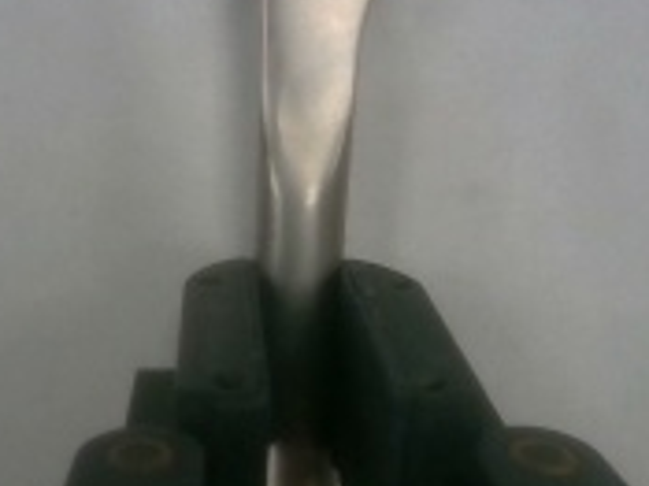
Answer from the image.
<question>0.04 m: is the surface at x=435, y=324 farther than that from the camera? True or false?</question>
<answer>true</answer>
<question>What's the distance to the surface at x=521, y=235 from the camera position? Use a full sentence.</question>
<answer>The picture puts the surface at x=521, y=235 at a depth of 0.120 m.</answer>
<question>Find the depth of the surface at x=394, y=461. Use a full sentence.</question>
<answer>The distance from the camera to the surface at x=394, y=461 comes out to 0.070 m.</answer>
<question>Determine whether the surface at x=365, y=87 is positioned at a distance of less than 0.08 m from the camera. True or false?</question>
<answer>false</answer>
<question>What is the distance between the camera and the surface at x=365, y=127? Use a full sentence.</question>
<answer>Measured from the camera, the surface at x=365, y=127 is 0.117 m away.</answer>
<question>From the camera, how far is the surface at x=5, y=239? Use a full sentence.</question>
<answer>In this image, the depth of the surface at x=5, y=239 is roughly 0.112 m.</answer>
